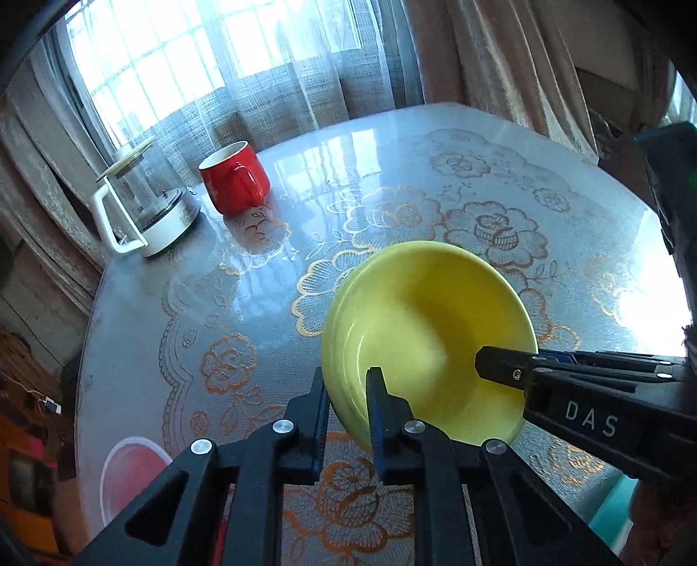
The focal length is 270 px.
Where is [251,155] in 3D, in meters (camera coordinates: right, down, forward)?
(-0.130, -0.204, 0.310)

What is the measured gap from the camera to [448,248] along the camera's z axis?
142mm

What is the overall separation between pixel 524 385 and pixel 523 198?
273mm

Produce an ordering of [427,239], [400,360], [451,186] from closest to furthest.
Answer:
[400,360], [427,239], [451,186]

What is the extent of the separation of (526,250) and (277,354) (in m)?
0.251

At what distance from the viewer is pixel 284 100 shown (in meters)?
0.620

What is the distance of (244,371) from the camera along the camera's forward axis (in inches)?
7.99

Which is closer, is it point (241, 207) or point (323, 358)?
point (323, 358)

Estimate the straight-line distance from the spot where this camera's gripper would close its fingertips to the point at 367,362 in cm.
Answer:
1.8

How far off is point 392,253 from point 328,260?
0.127 meters

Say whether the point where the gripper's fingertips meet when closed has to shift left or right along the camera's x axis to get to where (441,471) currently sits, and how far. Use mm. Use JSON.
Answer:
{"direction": "right", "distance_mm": 26}

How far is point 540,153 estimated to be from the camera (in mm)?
332

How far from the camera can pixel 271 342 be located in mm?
215

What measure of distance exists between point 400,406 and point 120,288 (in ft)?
1.551

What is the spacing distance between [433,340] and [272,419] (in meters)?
0.124

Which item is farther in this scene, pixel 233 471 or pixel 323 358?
pixel 323 358

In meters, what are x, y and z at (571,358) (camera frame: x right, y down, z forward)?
(0.118, 0.029, 0.101)

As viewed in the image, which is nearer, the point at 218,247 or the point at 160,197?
the point at 218,247

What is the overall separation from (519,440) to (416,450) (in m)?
0.117

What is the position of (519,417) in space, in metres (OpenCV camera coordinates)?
(0.091, 0.060, 0.110)

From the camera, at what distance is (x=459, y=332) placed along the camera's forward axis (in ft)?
0.514

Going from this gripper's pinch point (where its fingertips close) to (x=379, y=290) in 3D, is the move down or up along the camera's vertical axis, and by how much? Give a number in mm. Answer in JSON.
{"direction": "up", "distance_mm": 42}

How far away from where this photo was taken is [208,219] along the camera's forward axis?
37.1 centimetres

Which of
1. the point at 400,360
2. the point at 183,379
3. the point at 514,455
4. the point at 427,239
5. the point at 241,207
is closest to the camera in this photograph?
the point at 514,455

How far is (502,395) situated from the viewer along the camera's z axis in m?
0.126

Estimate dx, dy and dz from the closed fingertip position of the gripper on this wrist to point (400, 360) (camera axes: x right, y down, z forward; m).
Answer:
(0.032, -0.002, 0.021)

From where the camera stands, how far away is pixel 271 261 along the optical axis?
27.3cm
